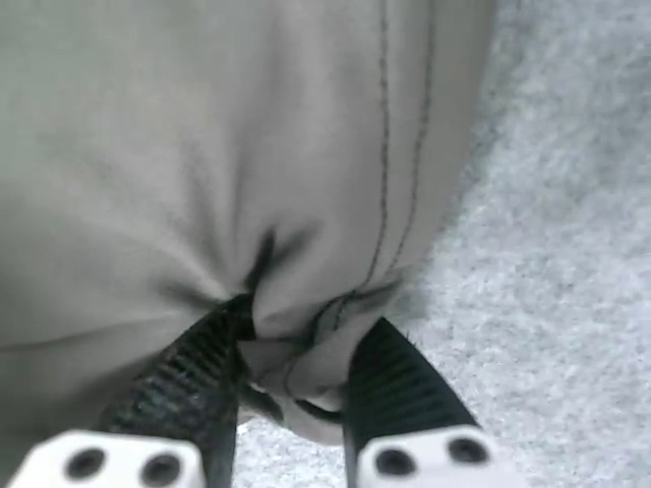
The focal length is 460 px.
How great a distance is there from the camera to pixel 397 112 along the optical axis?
0.104 metres

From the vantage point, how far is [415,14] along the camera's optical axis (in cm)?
9.3

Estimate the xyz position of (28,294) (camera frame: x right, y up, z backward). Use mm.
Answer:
(-84, -16, -133)

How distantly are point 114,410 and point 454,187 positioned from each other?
8.8cm

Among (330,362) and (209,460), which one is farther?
(330,362)

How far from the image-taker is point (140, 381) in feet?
0.299

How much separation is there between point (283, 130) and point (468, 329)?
80 millimetres

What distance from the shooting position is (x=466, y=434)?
0.257 ft

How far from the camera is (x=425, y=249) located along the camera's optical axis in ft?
0.404

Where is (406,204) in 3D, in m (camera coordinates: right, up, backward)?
(0.021, 0.008, -0.115)

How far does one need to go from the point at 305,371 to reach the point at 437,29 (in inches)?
3.10

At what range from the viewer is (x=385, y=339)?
105mm

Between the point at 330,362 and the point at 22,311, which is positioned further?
the point at 22,311

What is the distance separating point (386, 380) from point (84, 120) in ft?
0.301

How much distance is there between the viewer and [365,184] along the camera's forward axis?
0.112 m

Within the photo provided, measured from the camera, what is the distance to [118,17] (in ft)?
0.328

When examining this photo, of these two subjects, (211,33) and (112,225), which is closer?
(211,33)

